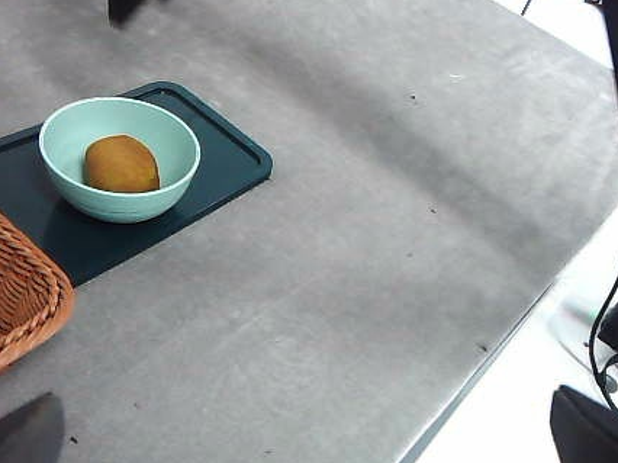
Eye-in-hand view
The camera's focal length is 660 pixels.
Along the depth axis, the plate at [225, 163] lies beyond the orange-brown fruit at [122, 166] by 105 mm.
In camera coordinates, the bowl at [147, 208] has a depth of 505 mm.
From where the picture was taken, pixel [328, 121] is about 717 mm away.
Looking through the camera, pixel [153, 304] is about 492 mm away.
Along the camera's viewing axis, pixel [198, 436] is 427 mm out.
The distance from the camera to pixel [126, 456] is 406 mm.
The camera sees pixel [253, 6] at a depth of 851 mm.
